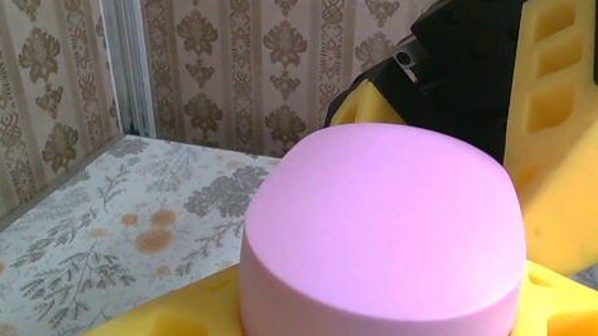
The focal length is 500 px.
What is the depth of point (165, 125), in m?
0.85
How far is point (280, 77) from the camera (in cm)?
76.8
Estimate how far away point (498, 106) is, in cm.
17.4
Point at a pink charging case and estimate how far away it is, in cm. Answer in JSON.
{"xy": [381, 270], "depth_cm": 5.7}
